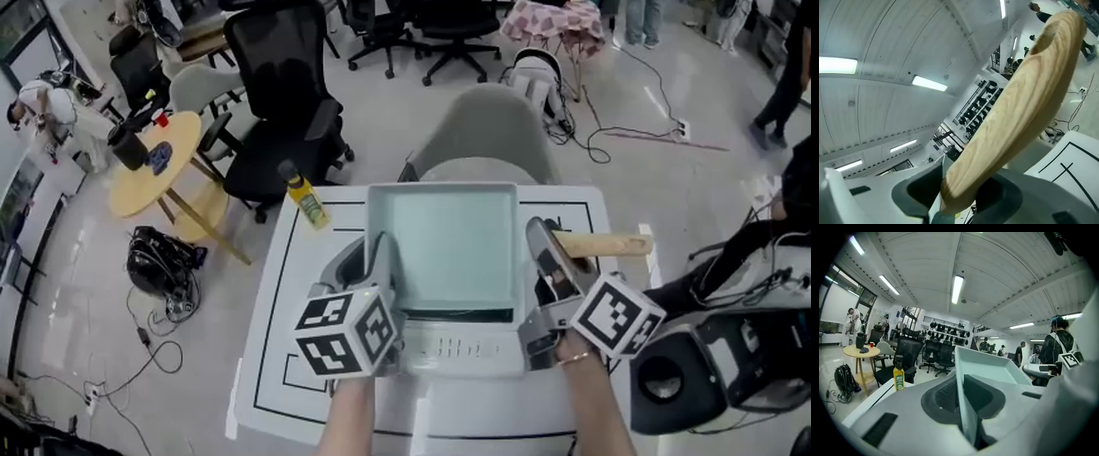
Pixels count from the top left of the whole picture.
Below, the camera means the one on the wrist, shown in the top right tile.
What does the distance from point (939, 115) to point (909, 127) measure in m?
1.63

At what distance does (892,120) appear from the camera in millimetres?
2026

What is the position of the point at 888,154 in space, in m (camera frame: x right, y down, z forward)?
(-2.894, 1.659, 2.645)

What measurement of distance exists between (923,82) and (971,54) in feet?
6.87

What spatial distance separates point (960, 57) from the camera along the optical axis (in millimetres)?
2507

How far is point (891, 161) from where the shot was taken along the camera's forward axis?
2.89m

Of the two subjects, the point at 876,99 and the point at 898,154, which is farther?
the point at 898,154

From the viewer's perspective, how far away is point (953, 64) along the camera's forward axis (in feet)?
8.25

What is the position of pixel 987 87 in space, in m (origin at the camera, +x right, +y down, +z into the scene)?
(0.928, -0.808, 2.757)

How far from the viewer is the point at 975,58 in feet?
10.24

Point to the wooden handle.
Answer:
[1020,105]

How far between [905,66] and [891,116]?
1347 mm

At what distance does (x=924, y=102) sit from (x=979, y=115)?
1861 mm

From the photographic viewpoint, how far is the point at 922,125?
11.622 ft

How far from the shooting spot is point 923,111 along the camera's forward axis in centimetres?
292.3

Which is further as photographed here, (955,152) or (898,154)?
(898,154)

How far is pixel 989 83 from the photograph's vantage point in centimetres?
268.8

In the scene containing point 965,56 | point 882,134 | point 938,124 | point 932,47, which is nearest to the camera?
point 932,47
